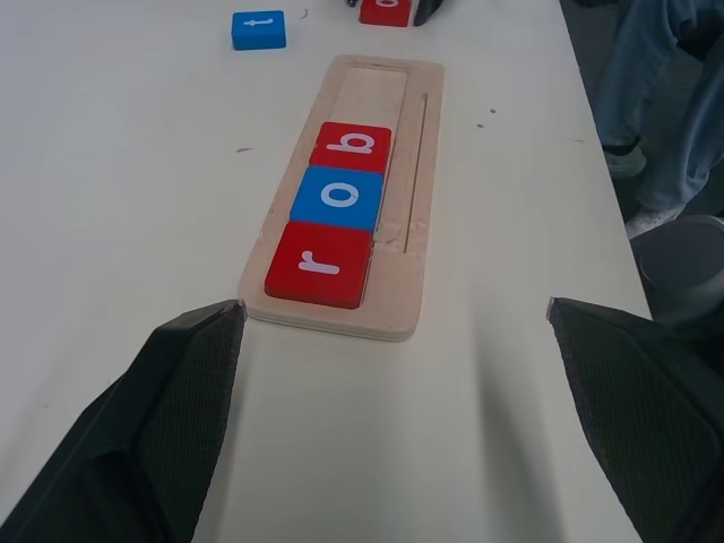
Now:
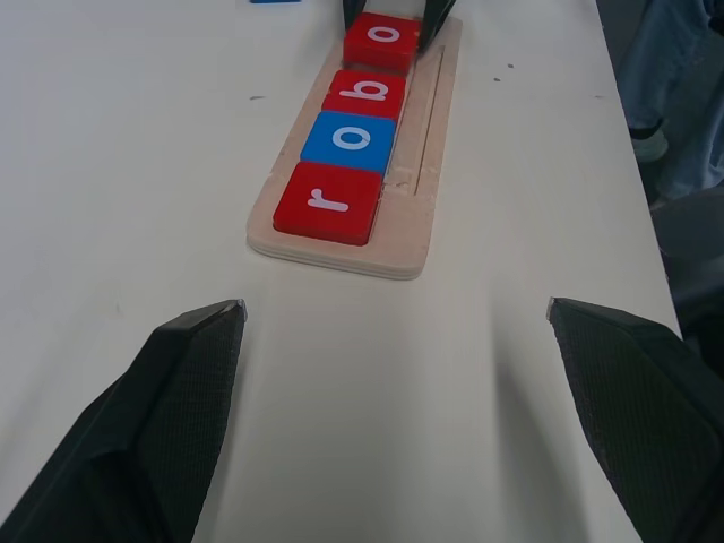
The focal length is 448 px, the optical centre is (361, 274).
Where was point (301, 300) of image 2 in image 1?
[295, 366]
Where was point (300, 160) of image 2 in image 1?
[289, 219]
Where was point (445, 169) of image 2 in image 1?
[433, 221]
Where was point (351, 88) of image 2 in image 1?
[337, 141]
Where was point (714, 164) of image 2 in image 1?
[691, 176]
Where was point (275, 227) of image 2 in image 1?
[267, 292]
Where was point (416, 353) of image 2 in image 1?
[412, 419]
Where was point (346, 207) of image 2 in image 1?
[337, 269]
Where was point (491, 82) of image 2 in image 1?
[474, 130]
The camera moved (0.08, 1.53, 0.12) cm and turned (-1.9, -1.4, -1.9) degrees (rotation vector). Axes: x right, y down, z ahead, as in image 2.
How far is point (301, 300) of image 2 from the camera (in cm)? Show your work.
Match in image 1: (295, 366)
Lens distortion: small
Without the rotation = (295, 366) rotated by (1.9, 1.4, 1.9) degrees = (304, 348)
Shift in y = 348 - 300 = 48 px
Pixels from centre = 348 - 274 = 74 px
Depth = (focal length * move down - pixels from centre * move ahead) / shift = (448 * 1.53 - 74 * 0.12) / 48 = (685.44 - 8.88) / 48 = 676.56 / 48 = 14.1 cm
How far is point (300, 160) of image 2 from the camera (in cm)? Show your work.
Match in image 1: (289, 219)
Lens distortion: small
Without the rotation = (289, 219) rotated by (1.9, 1.4, 1.9) degrees = (302, 202)
Shift in y = 202 - 160 = 42 px
Pixels from centre = 202 - 274 = -72 px
Depth = (focal length * move down - pixels from centre * move ahead) / shift = (448 * 1.53 - (-72) * 0.12) / 42 = (685.44 - (-8.64)) / 42 = 694.08 / 42 = 16.5 cm
